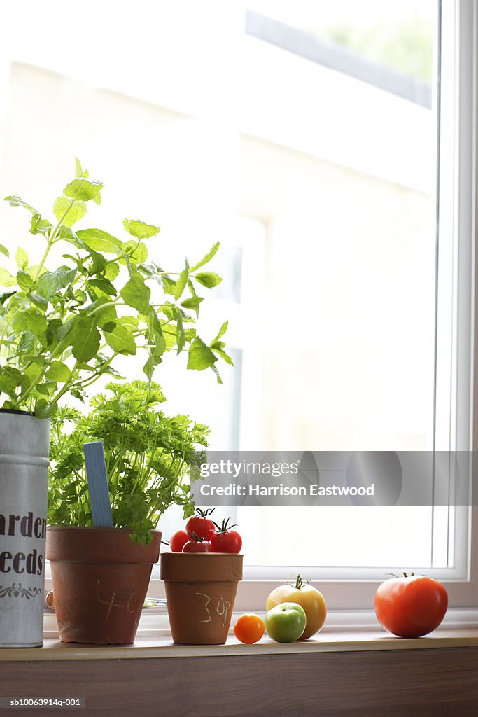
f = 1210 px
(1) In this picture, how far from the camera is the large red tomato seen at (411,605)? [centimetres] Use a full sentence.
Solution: The distance between the lens and the large red tomato seen at (411,605) is 142.4 cm.
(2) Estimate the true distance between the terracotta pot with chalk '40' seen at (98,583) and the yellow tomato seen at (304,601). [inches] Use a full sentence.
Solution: In the real scene, the terracotta pot with chalk '40' seen at (98,583) and the yellow tomato seen at (304,601) are separated by 11.0 in, point to point.
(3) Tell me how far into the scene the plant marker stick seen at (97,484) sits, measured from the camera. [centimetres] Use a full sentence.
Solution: From the viewpoint of this photo, the plant marker stick seen at (97,484) is 119.7 cm away.
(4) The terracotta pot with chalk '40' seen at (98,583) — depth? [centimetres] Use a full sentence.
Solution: The terracotta pot with chalk '40' seen at (98,583) is at a depth of 120.2 cm.
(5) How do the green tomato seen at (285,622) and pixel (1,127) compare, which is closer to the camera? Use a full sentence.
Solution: Between the green tomato seen at (285,622) and pixel (1,127), the lens is nearest to the green tomato seen at (285,622).
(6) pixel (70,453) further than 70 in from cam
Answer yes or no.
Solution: No.
